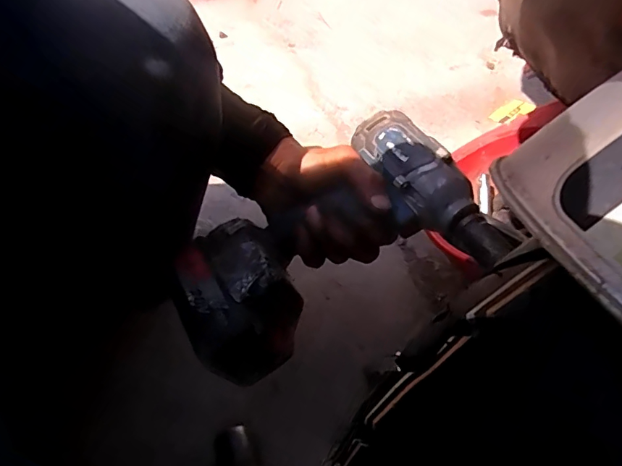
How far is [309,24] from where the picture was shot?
119.5 centimetres

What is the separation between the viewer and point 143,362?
535 millimetres

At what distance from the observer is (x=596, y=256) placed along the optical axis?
0.096m

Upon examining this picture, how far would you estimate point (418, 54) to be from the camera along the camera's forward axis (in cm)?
107.4

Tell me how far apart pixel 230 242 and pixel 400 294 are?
298mm

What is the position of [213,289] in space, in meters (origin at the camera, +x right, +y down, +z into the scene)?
(-0.072, 0.042, 0.358)

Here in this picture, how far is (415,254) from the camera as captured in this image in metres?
0.643

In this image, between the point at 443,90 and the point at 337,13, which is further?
the point at 337,13

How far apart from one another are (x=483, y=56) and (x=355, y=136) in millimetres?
750

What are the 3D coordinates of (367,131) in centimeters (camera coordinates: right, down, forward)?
(4.8, -8.7, 40.3)

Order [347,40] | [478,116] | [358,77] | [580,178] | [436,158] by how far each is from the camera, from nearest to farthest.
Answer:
[580,178] < [436,158] < [478,116] < [358,77] < [347,40]

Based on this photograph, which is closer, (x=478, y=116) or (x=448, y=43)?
(x=478, y=116)

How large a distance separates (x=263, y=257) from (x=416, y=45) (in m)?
0.937

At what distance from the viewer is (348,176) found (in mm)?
372

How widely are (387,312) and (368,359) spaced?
0.072 metres

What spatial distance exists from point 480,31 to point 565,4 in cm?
85.2

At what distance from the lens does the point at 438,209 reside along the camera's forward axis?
1.156 ft

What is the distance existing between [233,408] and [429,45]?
3.048ft

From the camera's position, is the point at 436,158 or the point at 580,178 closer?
the point at 580,178

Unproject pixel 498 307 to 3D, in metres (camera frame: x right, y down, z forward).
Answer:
(0.056, 0.022, 0.137)

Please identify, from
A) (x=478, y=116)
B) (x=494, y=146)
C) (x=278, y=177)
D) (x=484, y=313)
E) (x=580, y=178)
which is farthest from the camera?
(x=478, y=116)

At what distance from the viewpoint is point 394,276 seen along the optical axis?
62.4 centimetres

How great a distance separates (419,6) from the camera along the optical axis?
1247 mm
